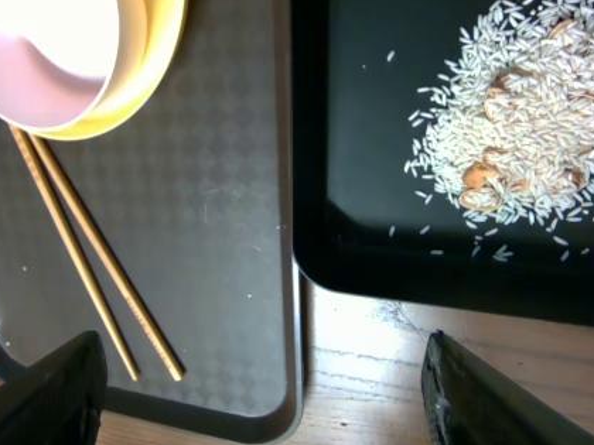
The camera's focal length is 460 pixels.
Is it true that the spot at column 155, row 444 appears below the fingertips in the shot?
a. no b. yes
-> b.
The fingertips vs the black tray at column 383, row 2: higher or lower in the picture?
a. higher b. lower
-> b.
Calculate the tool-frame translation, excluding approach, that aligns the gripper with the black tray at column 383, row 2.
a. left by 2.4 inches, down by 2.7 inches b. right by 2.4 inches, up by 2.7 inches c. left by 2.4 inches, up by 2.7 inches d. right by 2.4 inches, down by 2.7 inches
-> b.
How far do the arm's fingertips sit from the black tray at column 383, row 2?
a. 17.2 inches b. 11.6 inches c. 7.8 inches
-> c.
